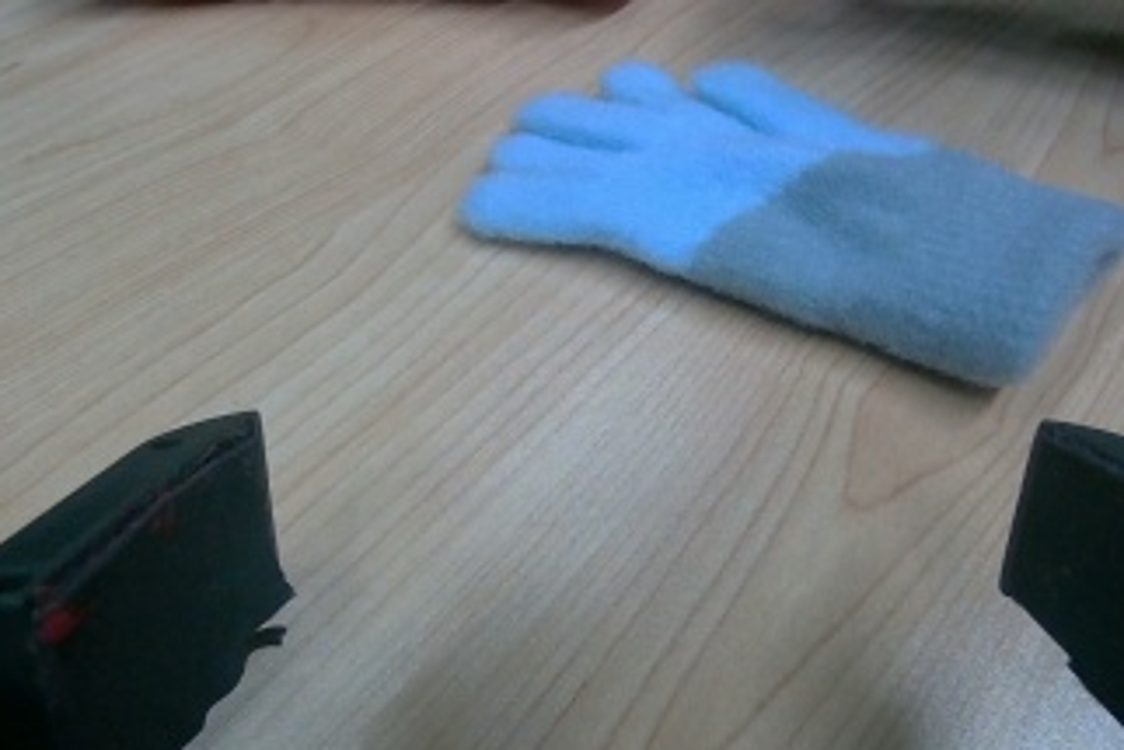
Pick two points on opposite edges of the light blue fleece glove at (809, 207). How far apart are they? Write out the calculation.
Physical size ≈ 13.1 cm
Endpoints: (517, 121), (1082, 289)
Size in the image = √((1082 − 517)² + (289 − 121)²) = 589 px
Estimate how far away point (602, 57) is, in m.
0.223
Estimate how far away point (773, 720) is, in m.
0.108
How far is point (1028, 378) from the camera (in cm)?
14.3
